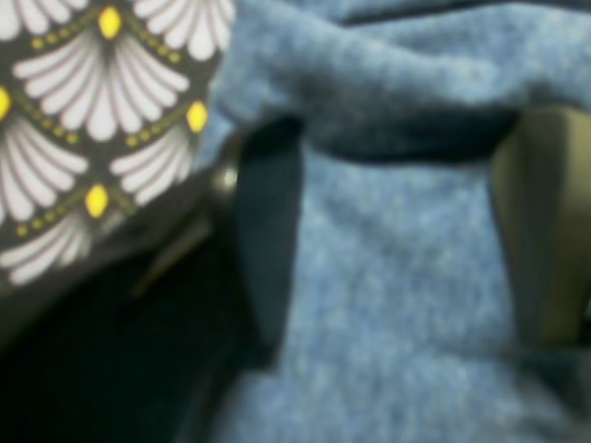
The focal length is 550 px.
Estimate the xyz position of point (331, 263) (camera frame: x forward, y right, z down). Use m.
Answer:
(0.115, 0.008, 0.009)

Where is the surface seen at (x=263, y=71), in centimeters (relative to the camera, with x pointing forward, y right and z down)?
(11.9, -0.6, -3.2)

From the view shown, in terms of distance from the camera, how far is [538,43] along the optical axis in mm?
104

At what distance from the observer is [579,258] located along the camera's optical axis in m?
0.08

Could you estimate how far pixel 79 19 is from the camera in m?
0.13

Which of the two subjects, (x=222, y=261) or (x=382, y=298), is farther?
(x=382, y=298)

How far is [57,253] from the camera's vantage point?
12.7 cm

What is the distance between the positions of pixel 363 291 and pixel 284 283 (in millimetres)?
16

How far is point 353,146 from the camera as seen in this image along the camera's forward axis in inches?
4.53

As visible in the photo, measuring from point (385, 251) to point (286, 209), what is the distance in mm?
22

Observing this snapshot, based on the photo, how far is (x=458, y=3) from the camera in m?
0.11

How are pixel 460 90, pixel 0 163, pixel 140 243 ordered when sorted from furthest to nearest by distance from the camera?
pixel 0 163 > pixel 460 90 > pixel 140 243

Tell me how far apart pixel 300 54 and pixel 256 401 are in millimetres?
67

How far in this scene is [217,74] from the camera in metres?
0.13

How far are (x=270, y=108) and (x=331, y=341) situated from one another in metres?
0.05

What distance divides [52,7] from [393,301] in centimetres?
9.4

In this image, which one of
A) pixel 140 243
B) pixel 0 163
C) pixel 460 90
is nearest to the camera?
pixel 140 243

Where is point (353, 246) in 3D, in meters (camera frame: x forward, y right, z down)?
(0.115, 0.013, 0.005)

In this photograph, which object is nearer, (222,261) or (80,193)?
(222,261)

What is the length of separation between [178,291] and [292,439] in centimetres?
4.0

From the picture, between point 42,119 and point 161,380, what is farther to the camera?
point 42,119

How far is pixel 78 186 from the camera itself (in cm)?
12.7

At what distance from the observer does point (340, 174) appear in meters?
0.12
